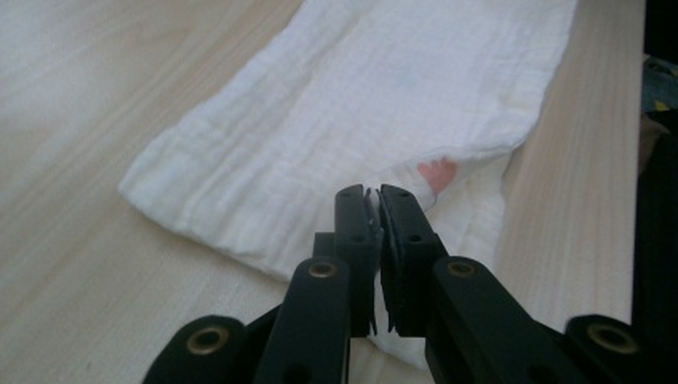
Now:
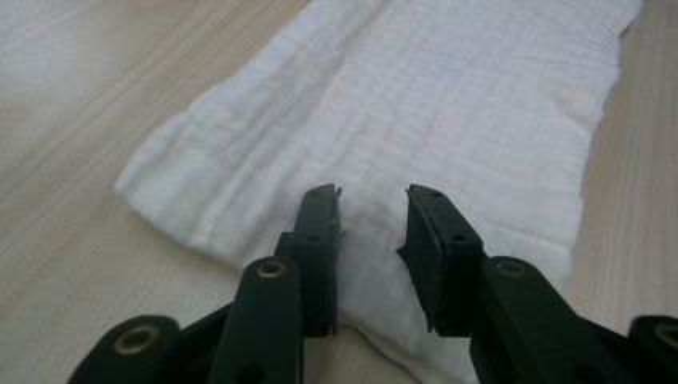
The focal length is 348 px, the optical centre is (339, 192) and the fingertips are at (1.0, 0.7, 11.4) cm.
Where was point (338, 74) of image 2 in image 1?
[306, 89]
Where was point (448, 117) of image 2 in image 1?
[401, 123]
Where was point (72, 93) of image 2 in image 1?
[84, 115]
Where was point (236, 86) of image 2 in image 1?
[216, 103]
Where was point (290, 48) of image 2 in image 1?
[262, 70]
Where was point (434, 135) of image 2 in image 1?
[388, 138]
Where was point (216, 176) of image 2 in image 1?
[197, 175]
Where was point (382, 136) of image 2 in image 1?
[342, 140]
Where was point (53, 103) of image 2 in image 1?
[69, 124]
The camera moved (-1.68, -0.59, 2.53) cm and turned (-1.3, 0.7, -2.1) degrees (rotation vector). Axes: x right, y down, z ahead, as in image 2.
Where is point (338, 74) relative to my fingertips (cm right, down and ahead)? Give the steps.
In image 1: (306, 89)
Lens distortion: small
Corrected for the turn = (306, 89) rotated by (1.3, -0.7, 2.1) degrees = (305, 79)
Disparity in x = 305 - 338 = -33 px
Pixels from centre = 305 - 339 = -34 px
Depth = (focal length · move right - pixels from centre · move ahead) / disparity = (348 · (-1.68) - (-34) · 2.53) / (-33) = (-584.64 - (-86.02)) / (-33) = -498.62 / (-33) = 15.1 cm
Right of the camera = (x - centre x) · depth / focal length = (338 - 339) · 15.1 / 348 = 0.0 cm
Down from the camera = (y - centre y) · depth / focal length = (74 - 192) · 15.1 / 348 = -5.1 cm
Offset = (right, down, depth) - fingertips = (0.0, -5.1, 15.1) - (1.0, 0.7, 11.4) = (-1.0, -5.8, 3.7) cm
Between the fingers? no
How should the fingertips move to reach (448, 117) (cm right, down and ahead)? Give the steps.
In image 1: (401, 123)
Lens distortion: small
Corrected for the turn = (401, 123) rotated by (1.3, -0.7, 2.1) degrees = (400, 117)
Disparity in x = 400 - 448 = -48 px
Pixels from centre = 400 - 339 = 61 px
Depth = (focal length · move right - pixels from centre · move ahead) / disparity = (348 · (-1.68) - 61 · 2.53) / (-48) = (-584.64 - 154.33) / (-48) = -738.97 / (-48) = 15.4 cm
Right of the camera = (x - centre x) · depth / focal length = (448 - 339) · 15.4 / 348 = 4.8 cm
Down from the camera = (y - centre y) · depth / focal length = (117 - 192) · 15.4 / 348 = -3.3 cm
Offset = (right, down, depth) - fingertips = (4.8, -3.3, 15.4) - (1.0, 0.7, 11.4) = (3.8, -4.0, 4.0) cm
Between the fingers? no
